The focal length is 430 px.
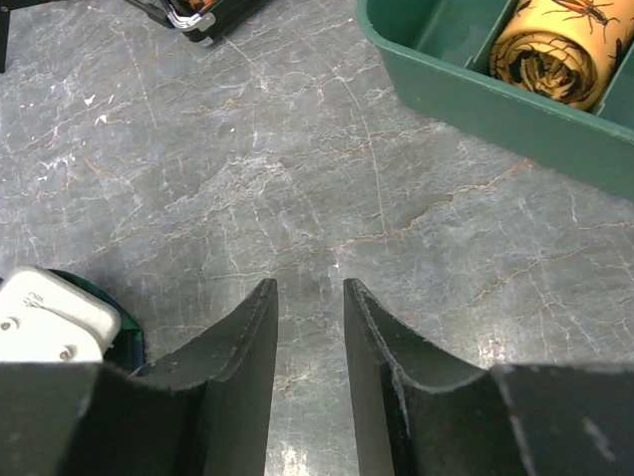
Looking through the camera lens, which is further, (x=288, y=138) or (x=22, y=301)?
(x=288, y=138)

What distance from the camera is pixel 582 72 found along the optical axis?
20.4 cm

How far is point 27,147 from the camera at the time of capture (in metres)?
0.376

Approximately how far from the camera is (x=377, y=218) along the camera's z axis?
0.278 metres

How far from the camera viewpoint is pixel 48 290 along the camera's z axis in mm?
149

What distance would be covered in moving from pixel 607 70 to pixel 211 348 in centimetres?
21.3

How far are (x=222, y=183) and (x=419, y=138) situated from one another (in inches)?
5.57

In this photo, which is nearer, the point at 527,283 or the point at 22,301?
the point at 22,301

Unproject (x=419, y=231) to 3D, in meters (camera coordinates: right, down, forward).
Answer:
(0.064, -0.004, 0.269)

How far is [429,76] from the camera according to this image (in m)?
0.214

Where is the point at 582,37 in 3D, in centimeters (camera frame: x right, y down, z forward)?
(11.4, -8.6, 18.5)

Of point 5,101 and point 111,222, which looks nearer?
point 111,222

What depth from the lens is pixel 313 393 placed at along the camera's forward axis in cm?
27.1

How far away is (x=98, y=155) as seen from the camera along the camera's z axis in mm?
352

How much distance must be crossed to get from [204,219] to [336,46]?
15.5 centimetres

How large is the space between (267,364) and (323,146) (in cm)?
20.7

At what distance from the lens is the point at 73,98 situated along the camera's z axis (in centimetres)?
37.0

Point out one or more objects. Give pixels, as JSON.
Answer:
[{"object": "rolled yellow-orange tie", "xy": [559, 46]}]
